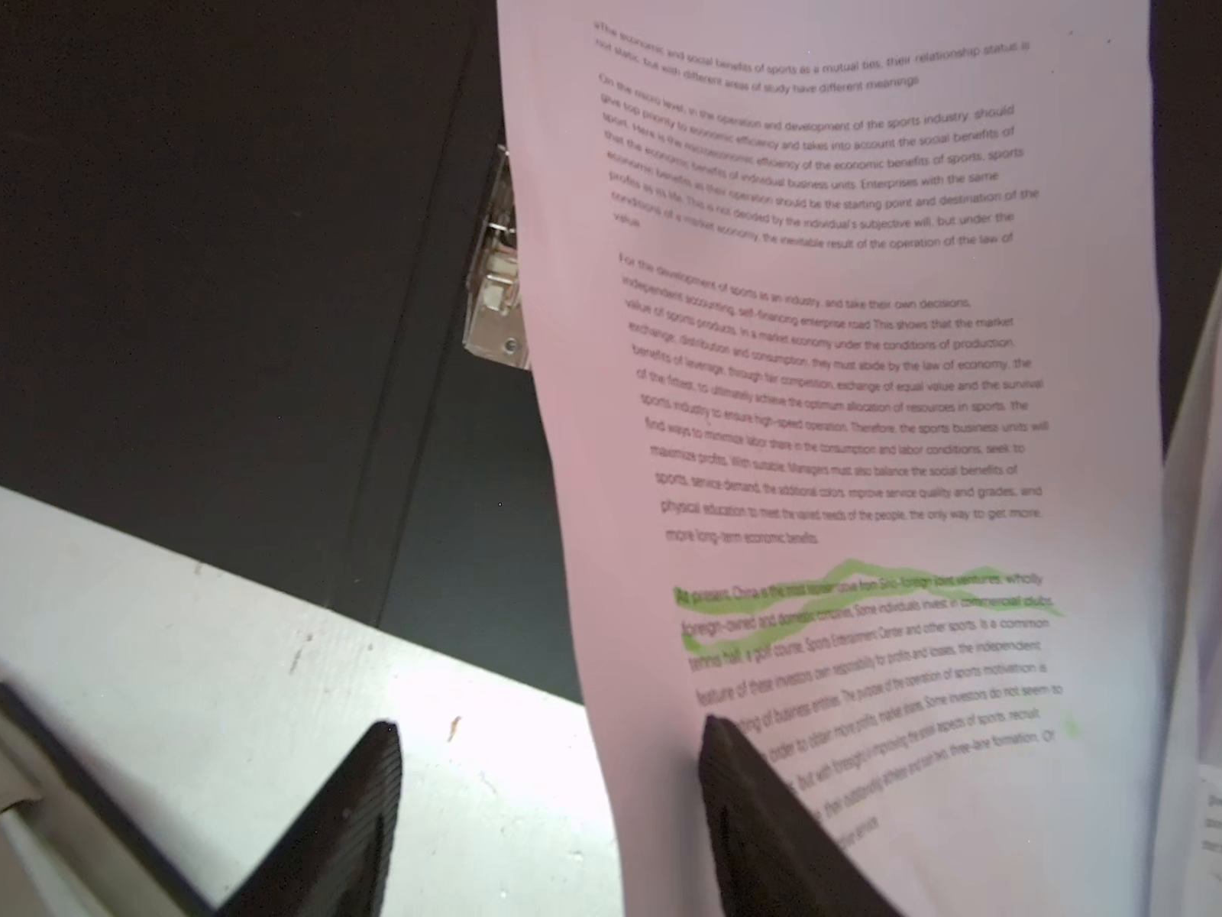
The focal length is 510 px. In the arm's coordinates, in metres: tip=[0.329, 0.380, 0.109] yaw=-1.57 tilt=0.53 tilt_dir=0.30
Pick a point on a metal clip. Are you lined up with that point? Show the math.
Metal clip: pixel (497, 319)
Going straight down, the gripper lands at: (584, 614)
Offset right in the picture ≈ -0.031 m
Offset up in the picture ≈ 0.101 m
Picture right, in the arm's axes = (cos(yaw), sin(yaw)) = (cos(-1.57), sin(-1.57)) = (0.001, -1.000)
Picture up, in the arm's axes = (-sin(yaw), cos(yaw)) = (1.000, 0.001)
Move = offset right · picture right + offset up · picture up = -0.031 · (0.001, -1.000) + 0.101 · (1.000, 0.001) = (0.101, 0.031) m
New position = tip + move = (0.329, 0.380) + (0.101, 0.031) = (0.430, 0.411) m
Length of the move = √(0.101² + 0.031²) = 0.106 m
Lined up (within 0.02 m)? 0.106 ≥ 0.02, so no
